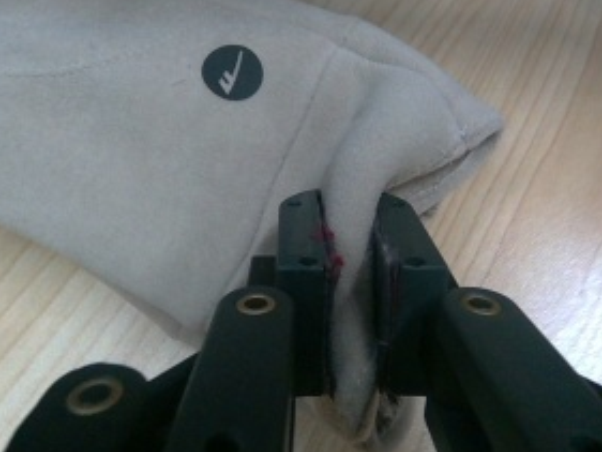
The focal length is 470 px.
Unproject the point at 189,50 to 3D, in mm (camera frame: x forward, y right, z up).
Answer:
(146, -35, 56)

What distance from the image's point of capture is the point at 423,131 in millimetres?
111

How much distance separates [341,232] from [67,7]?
0.428ft

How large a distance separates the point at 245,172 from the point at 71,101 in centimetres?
6.4

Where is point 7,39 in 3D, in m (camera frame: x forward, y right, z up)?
(0.154, -0.099, 0.063)

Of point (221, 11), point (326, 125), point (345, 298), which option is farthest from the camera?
point (221, 11)

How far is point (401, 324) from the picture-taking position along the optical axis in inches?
3.10

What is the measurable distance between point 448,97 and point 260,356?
9.4 cm

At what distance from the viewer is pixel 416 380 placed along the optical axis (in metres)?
0.08

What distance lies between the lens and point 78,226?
0.13 m

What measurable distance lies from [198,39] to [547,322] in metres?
0.13

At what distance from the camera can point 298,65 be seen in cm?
13.8

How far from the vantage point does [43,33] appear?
0.502 ft

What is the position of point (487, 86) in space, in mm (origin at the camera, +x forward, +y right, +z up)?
(144, 58, 43)

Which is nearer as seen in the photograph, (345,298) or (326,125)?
(345,298)

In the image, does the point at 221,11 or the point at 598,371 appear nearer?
the point at 598,371

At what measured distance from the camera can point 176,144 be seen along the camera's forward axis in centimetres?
13.3

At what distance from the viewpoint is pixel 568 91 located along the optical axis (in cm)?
14.0

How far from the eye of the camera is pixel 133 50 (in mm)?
148

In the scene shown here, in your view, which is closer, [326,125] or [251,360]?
[251,360]

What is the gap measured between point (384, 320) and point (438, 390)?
1.4 centimetres

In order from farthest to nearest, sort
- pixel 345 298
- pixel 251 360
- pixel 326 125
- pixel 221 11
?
1. pixel 221 11
2. pixel 326 125
3. pixel 345 298
4. pixel 251 360

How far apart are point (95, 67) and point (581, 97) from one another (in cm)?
15.1
